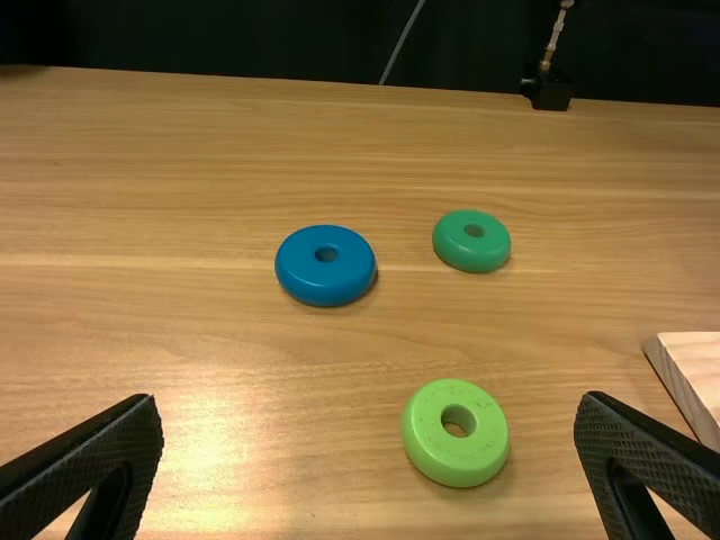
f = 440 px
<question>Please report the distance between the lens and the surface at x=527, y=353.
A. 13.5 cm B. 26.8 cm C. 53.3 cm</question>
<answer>B</answer>
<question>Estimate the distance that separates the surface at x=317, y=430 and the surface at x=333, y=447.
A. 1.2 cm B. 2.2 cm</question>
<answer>A</answer>
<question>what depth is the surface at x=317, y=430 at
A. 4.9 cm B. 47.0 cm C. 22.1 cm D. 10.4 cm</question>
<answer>C</answer>
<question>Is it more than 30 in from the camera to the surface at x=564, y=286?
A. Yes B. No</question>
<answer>B</answer>
